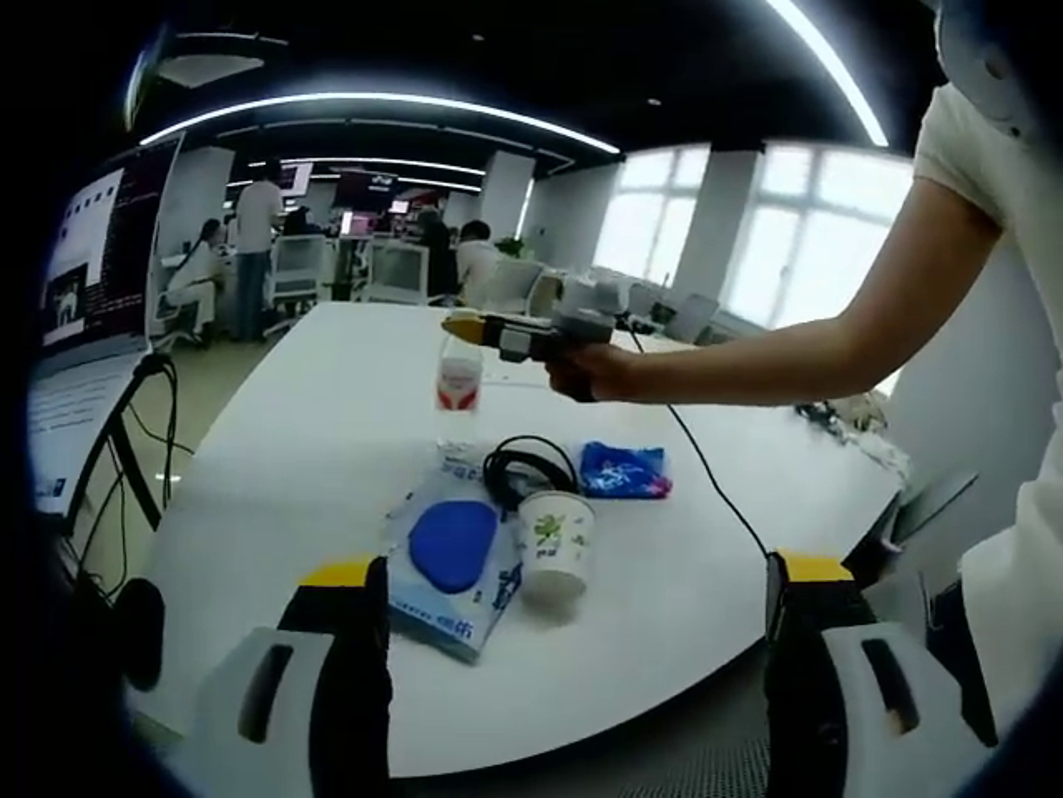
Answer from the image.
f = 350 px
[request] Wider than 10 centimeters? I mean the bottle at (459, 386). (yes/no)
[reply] No
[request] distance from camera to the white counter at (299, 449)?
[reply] About 33.8 centimeters
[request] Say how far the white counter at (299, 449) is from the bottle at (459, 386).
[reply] About 22.4 centimeters
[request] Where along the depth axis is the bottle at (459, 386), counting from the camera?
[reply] About 37.9 centimeters
